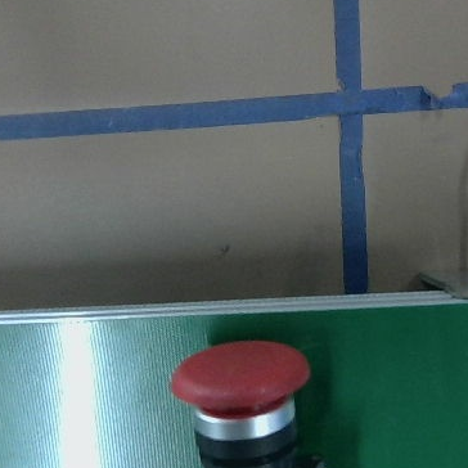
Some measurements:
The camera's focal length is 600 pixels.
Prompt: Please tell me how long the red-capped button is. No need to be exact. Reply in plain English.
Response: I'd say 4cm.

